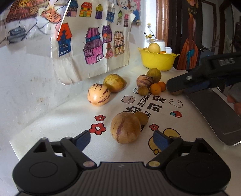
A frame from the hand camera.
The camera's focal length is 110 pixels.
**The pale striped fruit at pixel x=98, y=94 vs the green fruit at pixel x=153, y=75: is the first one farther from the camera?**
nope

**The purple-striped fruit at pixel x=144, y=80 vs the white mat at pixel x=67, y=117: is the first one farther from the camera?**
yep

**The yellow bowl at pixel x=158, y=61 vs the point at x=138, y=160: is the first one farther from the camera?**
yep

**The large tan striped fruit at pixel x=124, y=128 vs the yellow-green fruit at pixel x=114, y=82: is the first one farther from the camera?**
nope

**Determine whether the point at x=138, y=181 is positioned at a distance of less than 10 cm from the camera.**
yep

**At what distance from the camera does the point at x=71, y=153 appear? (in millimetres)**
About 65 mm from the camera.

